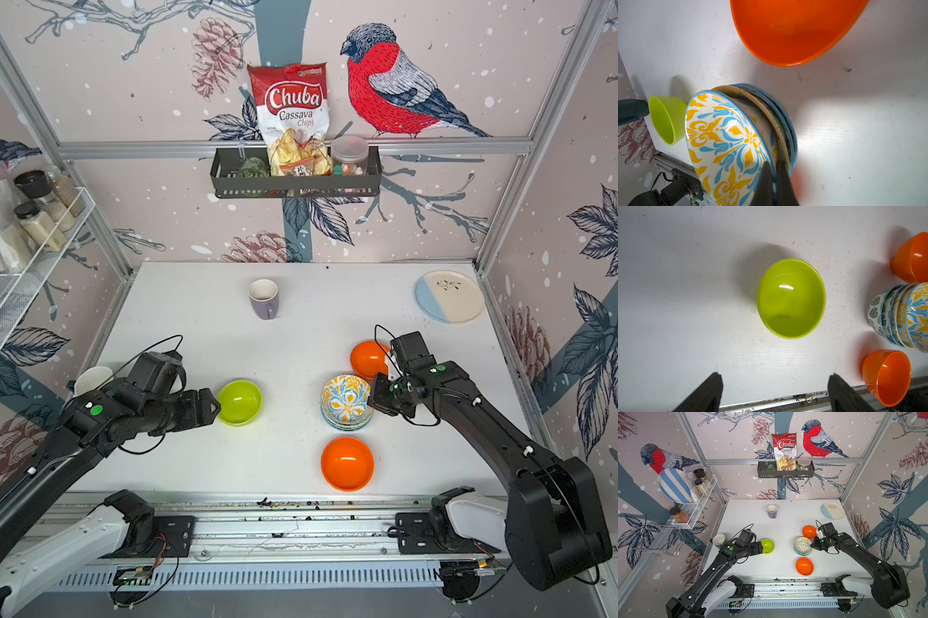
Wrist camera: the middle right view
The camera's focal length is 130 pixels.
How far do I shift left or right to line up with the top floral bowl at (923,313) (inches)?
right by 12.2
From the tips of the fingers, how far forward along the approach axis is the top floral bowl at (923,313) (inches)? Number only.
6.8
